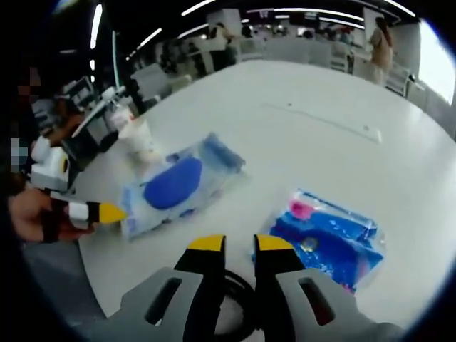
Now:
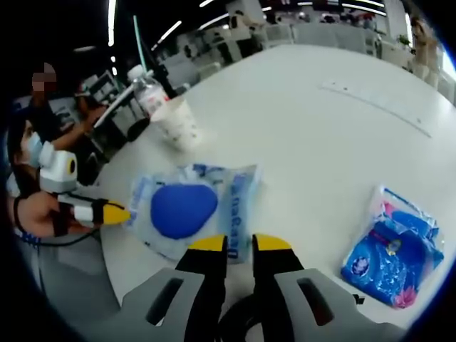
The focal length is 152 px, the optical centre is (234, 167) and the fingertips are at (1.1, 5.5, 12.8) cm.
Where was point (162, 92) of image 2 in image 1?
[128, 111]
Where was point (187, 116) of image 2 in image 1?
[147, 135]
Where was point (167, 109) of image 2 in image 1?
[132, 127]
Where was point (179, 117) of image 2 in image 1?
[140, 136]
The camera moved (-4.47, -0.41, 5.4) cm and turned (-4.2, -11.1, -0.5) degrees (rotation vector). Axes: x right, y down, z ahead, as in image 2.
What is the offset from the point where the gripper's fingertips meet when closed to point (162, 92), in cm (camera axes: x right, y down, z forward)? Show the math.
In image 1: (128, 111)
Lens distortion: large, but it mostly cancels out here
Corrected for the turn = (128, 111) rotated by (4.2, 11.1, 0.5) degrees = (165, 104)
Parallax in y = 104 - 92 = 12 px
Pixels from centre = 104 - 167 = -63 px
Depth = (focal length · move down - pixels from centre · move ahead) / parallax = (152 · (-0.41) - (-63) · 5.4) / 12 = (-62.32 - (-340.2)) / 12 = 277.88 / 12 = 23.2 cm
Right of the camera ≈ -13.4 cm
Down from the camera ≈ -14.0 cm
Offset = (right, down, depth) - fingertips = (-13.4, -14.0, 23.2) - (1.1, 5.5, 12.8) = (-14.5, -19.5, 10.4) cm
Is that point where the fingertips would close? no
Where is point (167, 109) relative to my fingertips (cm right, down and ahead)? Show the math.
In image 1: (132, 127)
Lens distortion: too large to triangulate
Depth by eye ≈ 23.9 cm
Right of the camera ≈ -12.0 cm
Down from the camera ≈ -10.5 cm
Offset = (right, down, depth) - fingertips = (-12.0, -10.5, 23.9) - (1.1, 5.5, 12.8) = (-13.1, -16.0, 11.1) cm
Is that point where the fingertips would close? no
